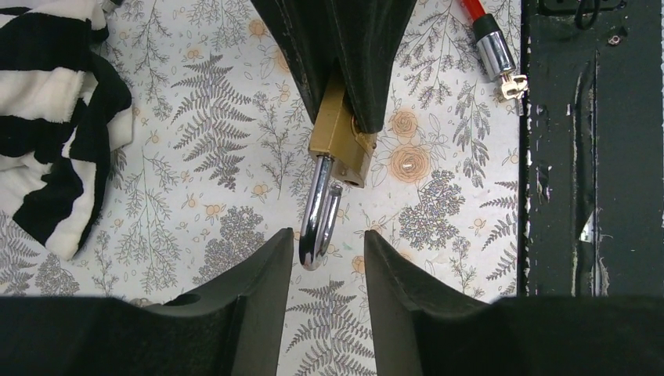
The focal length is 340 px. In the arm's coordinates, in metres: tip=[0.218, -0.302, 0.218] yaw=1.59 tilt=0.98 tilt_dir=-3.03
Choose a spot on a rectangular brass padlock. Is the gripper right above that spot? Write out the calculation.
Rectangular brass padlock: at (340, 141)
Where the gripper would land: (328, 233)
Offset right in the picture: about 0.008 m
Offset up in the picture: about 0.035 m
Picture right, in the arm's axes = (cos(yaw), sin(yaw)) = (cos(1.59), sin(1.59)) = (-0.019, 1.000)
Picture up, in the arm's axes = (-sin(yaw), cos(yaw)) = (-1.000, -0.019)
Move = offset right * picture right + offset up * picture up = 0.008 * (-0.019, 1.000) + 0.035 * (-1.000, -0.019) = (-0.035, 0.007) m
Target = tip + move = (0.218, -0.302) + (-0.035, 0.007) = (0.183, -0.295) m
Length of the move = sqrt((-0.035)^2 + 0.007^2) = 0.036 m
Lined up (within 0.02 m)? 0.036 >= 0.02, so no
